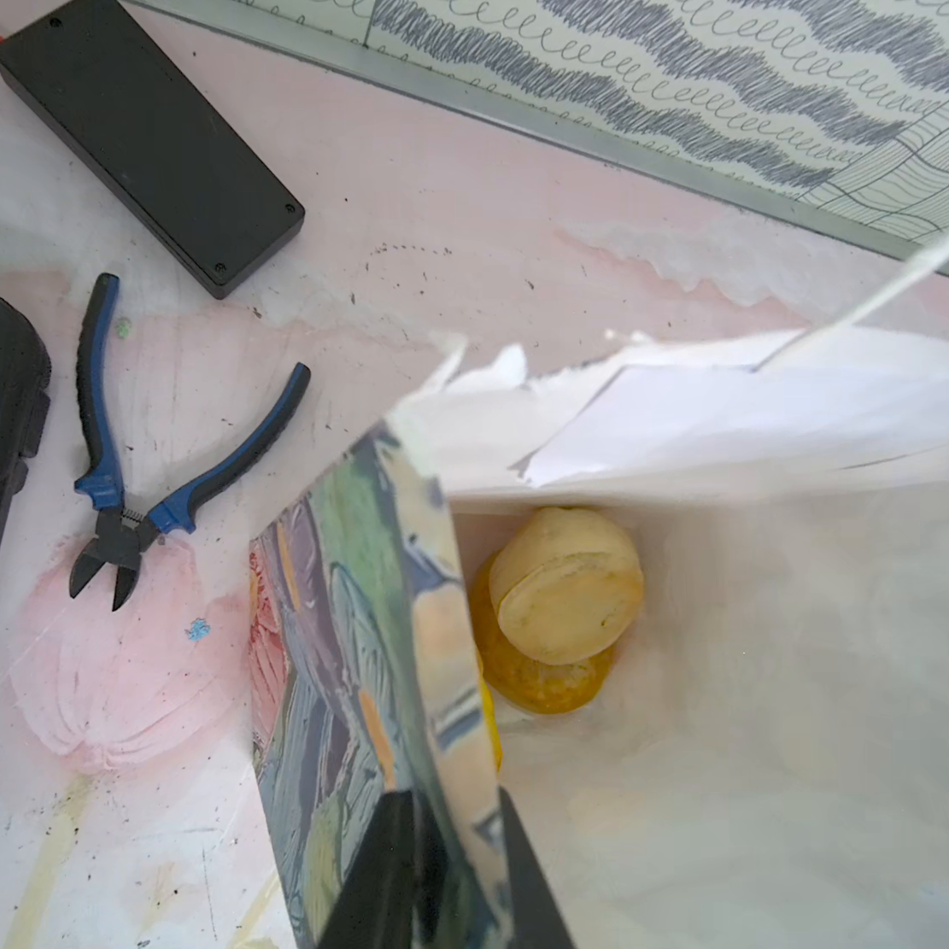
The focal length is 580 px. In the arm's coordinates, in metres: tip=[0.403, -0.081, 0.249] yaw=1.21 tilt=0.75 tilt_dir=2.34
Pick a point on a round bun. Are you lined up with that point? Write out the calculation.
Round bun: pixel (566, 595)
Spot straight below the gripper: (283, 684)
Gap right in the picture: about 0.117 m
Gap up in the picture: about 0.042 m
Picture right, in the arm's axes = (cos(yaw), sin(yaw)) = (cos(1.21), sin(1.21)) = (0.353, 0.936)
Picture up, in the arm's axes = (-sin(yaw), cos(yaw)) = (-0.936, 0.353)
Move = gap right * picture right + gap up * picture up = 0.117 * (0.353, 0.936) + 0.042 * (-0.936, 0.353) = (0.002, 0.124) m
New position = tip + move = (0.403, -0.081) + (0.002, 0.124) = (0.405, 0.043) m
Distance to move = sqrt(0.002^2 + 0.124^2) = 0.124 m
Lined up (within 0.02 m)? 0.124 >= 0.02, so no
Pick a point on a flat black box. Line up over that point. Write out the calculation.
Flat black box: pixel (151, 133)
Spot straight below the gripper: (283, 684)
Gap right in the picture: about -0.082 m
Gap up in the picture: about 0.261 m
Picture right, in the arm's axes = (cos(yaw), sin(yaw)) = (cos(1.21), sin(1.21)) = (0.353, 0.936)
Picture up, in the arm's axes = (-sin(yaw), cos(yaw)) = (-0.936, 0.353)
Move = gap right * picture right + gap up * picture up = -0.082 * (0.353, 0.936) + 0.261 * (-0.936, 0.353) = (-0.273, 0.015) m
New position = tip + move = (0.403, -0.081) + (-0.273, 0.015) = (0.130, -0.066) m
Distance to move = sqrt((-0.273)^2 + 0.015^2) = 0.273 m
Lined up already (within 0.02 m)? 0.273 >= 0.02, so no
